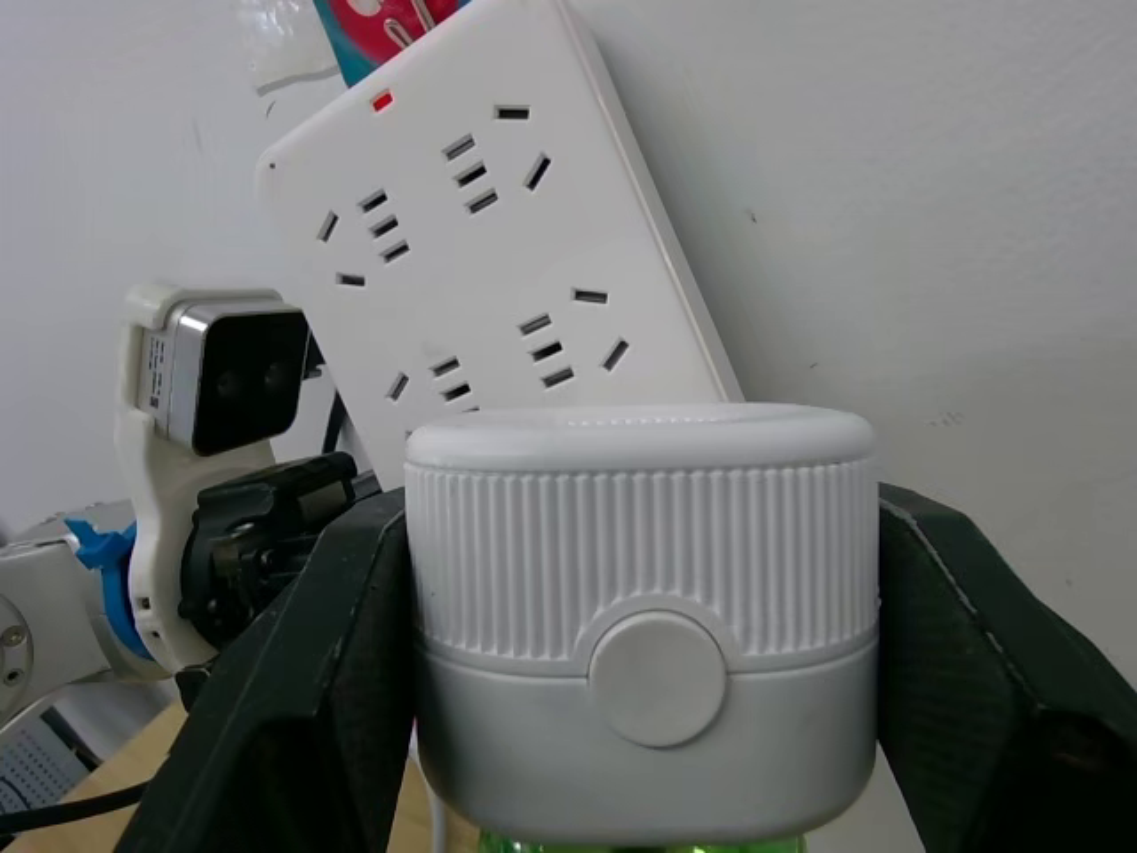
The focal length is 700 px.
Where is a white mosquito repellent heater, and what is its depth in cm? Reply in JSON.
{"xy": [645, 578], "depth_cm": 7.0}
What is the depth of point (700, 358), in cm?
17.5
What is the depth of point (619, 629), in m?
0.070
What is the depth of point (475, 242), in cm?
18.1
